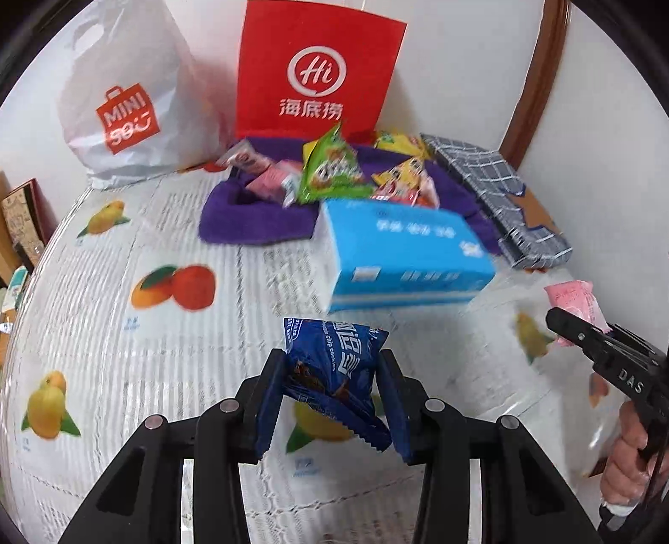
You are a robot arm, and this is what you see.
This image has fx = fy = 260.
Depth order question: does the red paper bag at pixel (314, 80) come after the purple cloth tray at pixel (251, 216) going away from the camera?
yes
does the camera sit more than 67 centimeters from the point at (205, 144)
no
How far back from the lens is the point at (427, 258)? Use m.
0.194 meters
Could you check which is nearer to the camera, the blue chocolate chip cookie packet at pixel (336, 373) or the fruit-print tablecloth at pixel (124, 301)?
the blue chocolate chip cookie packet
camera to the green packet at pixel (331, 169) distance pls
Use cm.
21.4 centimeters
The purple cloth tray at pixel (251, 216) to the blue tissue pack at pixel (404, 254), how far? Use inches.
5.4 inches
